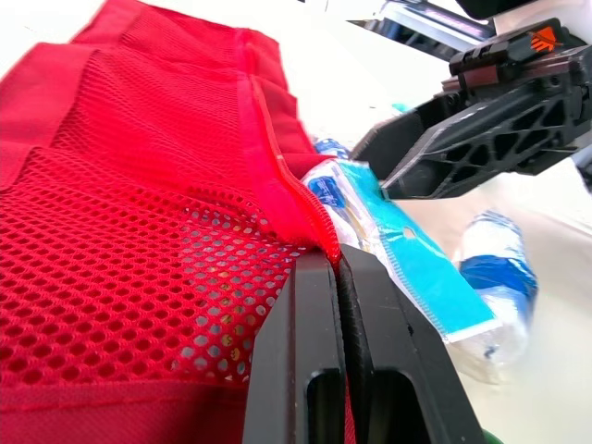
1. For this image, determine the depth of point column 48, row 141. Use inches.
About 6 inches.
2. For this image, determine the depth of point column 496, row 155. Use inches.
About 5 inches.
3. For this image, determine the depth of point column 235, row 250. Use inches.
About 4 inches.
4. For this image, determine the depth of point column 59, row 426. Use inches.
About 3 inches.
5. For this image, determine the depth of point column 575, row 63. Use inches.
About 5 inches.
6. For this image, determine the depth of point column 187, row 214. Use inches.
About 5 inches.
